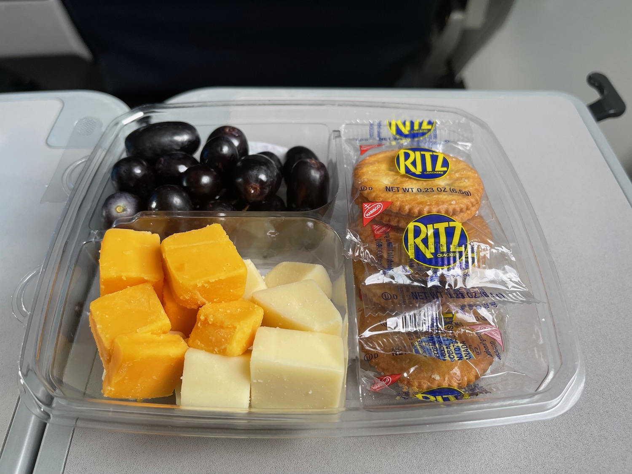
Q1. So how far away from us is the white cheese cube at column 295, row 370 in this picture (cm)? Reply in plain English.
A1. It's roughly 16 centimetres from the lens.

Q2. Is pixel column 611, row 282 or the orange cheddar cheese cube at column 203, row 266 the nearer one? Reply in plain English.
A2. Going with the orange cheddar cheese cube at column 203, row 266.

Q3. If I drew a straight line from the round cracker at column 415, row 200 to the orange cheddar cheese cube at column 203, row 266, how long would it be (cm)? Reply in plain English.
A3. About 8 centimetres apart.

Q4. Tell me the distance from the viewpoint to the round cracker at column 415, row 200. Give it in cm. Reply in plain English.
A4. It's 19 centimetres away.

